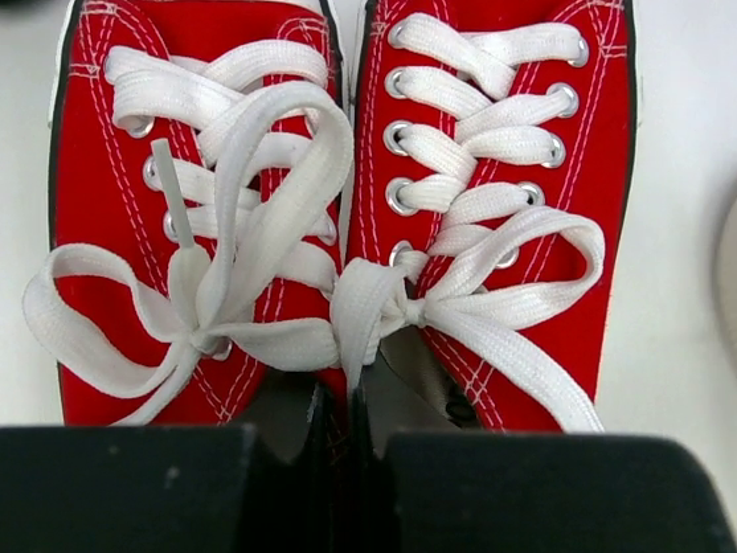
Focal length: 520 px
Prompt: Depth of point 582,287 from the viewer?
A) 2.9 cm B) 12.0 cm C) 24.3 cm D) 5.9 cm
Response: B

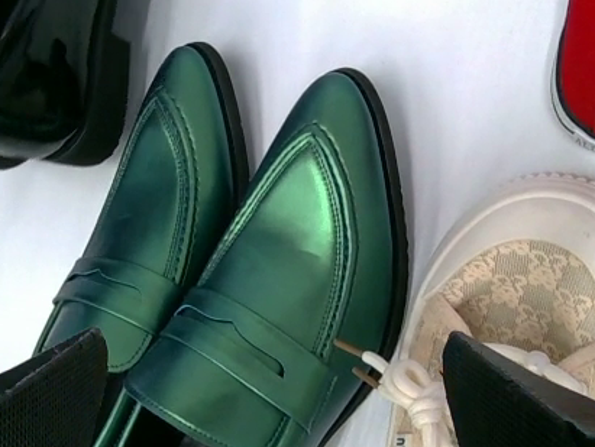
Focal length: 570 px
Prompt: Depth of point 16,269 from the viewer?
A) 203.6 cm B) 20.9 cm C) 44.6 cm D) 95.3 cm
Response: C

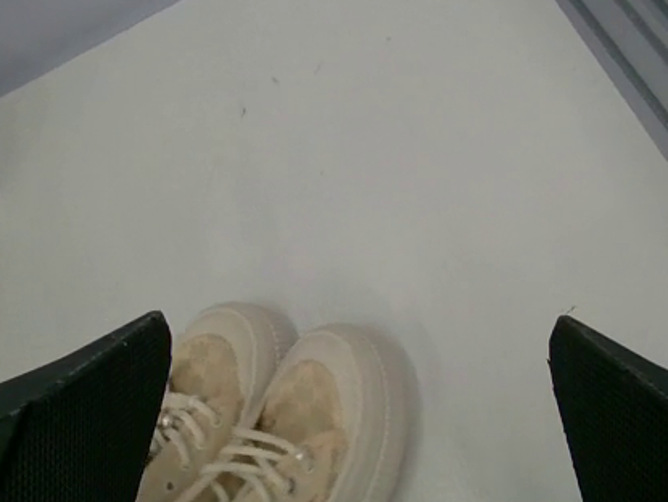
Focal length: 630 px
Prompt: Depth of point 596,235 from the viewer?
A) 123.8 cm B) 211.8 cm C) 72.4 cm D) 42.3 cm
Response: D

